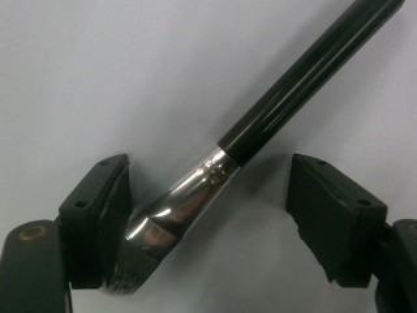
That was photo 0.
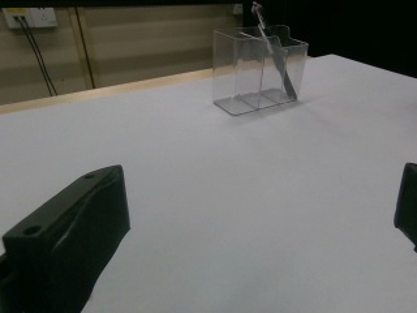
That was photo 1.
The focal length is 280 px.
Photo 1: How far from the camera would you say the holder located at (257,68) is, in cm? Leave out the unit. 36.0
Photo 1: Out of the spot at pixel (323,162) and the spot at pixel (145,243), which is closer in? spot at pixel (145,243)
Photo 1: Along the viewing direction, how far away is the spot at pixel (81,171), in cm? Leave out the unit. 28.1
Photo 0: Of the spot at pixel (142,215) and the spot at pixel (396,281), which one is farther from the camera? spot at pixel (142,215)
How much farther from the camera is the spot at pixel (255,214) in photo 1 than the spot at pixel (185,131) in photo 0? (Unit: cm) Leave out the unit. 13.4
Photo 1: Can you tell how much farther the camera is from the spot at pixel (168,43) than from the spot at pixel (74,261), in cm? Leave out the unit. 152.9
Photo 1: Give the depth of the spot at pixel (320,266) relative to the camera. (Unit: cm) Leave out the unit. 19.1
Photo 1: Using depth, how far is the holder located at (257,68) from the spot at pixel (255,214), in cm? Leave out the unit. 20.7
